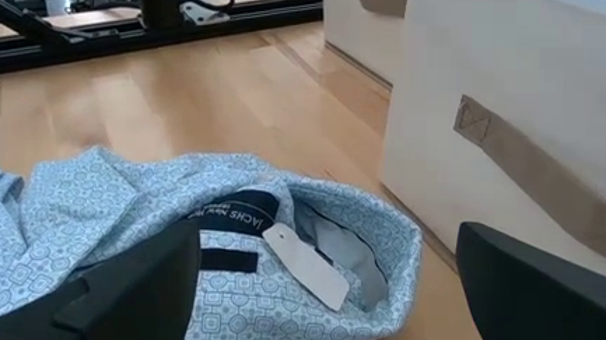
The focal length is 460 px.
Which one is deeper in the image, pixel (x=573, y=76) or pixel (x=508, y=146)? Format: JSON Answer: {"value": "pixel (x=508, y=146)"}
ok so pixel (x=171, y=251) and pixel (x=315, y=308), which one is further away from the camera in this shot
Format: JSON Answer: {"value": "pixel (x=315, y=308)"}
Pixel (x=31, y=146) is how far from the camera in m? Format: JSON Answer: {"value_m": 0.423}
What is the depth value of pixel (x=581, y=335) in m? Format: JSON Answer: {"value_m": 0.070}
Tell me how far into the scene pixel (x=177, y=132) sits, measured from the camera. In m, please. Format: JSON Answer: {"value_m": 0.447}
